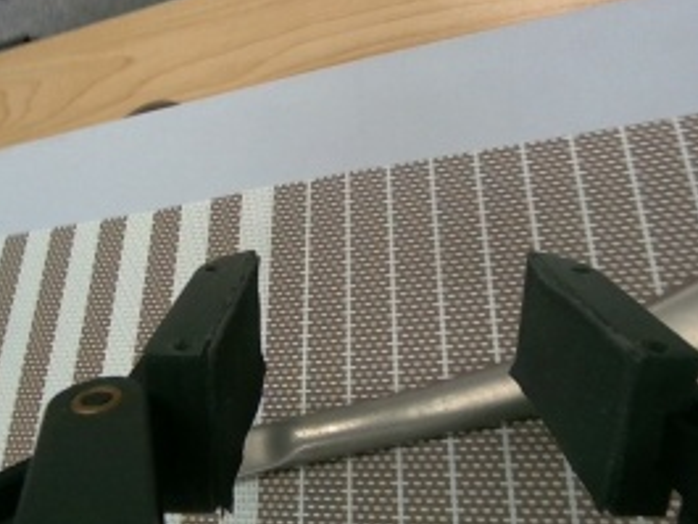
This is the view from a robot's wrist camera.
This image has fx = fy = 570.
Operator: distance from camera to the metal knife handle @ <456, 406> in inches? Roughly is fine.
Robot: 5
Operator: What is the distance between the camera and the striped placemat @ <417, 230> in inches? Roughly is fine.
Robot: 6
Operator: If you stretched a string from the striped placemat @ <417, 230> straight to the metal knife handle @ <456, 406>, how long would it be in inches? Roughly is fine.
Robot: 2
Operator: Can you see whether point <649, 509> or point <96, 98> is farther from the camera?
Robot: point <96, 98>
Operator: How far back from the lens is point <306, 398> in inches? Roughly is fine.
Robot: 6
